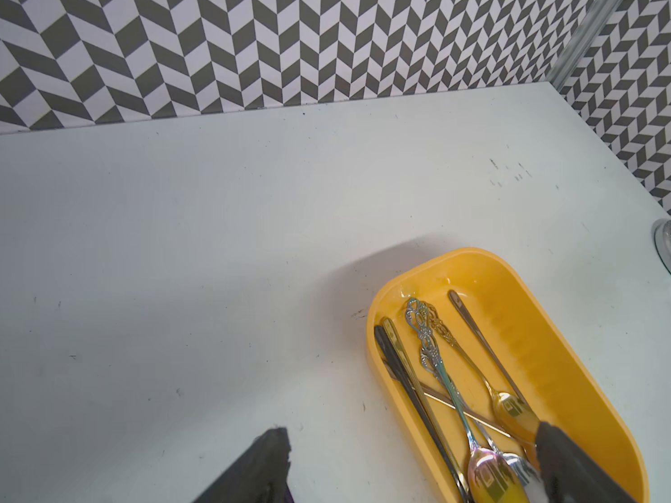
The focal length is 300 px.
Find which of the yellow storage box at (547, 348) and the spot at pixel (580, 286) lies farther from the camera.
The spot at pixel (580, 286).
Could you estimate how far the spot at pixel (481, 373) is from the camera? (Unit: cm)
27.9 cm.
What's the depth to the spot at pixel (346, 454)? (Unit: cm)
24.5 cm.
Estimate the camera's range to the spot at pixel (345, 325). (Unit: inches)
11.8 in.
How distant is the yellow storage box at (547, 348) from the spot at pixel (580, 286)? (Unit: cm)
17.4 cm.
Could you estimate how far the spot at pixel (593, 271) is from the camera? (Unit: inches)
14.6 in.
